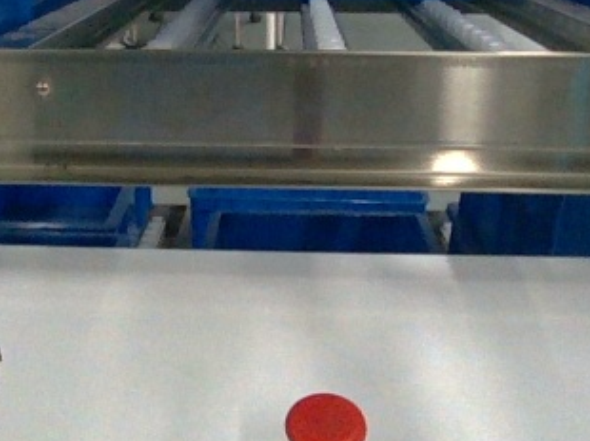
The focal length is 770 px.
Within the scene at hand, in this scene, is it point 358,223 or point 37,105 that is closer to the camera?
point 37,105

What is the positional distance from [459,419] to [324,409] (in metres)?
0.130

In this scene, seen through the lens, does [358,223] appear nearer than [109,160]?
No

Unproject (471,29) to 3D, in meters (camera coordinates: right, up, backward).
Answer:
(0.172, 0.188, -0.762)

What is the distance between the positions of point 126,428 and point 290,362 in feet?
0.374

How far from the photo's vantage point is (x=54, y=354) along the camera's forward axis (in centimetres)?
50.9

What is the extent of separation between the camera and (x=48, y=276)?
58.0 cm

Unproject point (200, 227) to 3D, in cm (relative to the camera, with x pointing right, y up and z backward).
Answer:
(-14.1, -0.9, -116.1)

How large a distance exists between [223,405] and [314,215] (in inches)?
28.46

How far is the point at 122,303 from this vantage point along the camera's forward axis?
21.90 inches

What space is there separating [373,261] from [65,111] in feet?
0.841

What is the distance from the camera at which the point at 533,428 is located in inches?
18.59

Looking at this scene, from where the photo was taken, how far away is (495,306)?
1.860ft

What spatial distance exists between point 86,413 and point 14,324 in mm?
105

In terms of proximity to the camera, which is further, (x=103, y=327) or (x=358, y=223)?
(x=358, y=223)

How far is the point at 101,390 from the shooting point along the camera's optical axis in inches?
19.01

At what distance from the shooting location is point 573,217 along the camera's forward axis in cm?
88.2

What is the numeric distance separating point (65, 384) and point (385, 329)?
214 millimetres

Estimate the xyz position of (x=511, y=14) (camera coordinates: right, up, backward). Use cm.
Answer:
(23.6, 22.7, -85.4)

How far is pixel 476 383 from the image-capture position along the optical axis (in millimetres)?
502

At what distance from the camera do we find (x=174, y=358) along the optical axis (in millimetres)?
509
